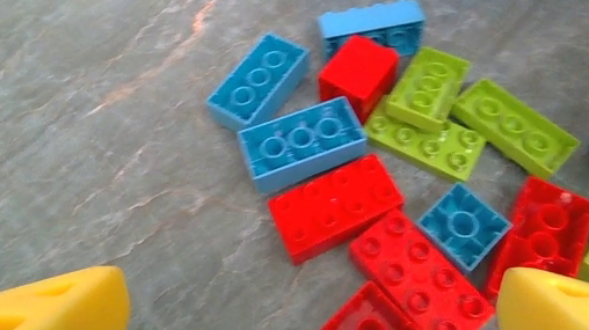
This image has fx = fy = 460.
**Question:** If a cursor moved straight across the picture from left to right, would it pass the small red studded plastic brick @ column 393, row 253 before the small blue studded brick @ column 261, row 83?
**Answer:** no

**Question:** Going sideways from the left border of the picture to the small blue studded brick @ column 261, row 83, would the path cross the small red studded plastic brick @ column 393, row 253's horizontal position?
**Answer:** no

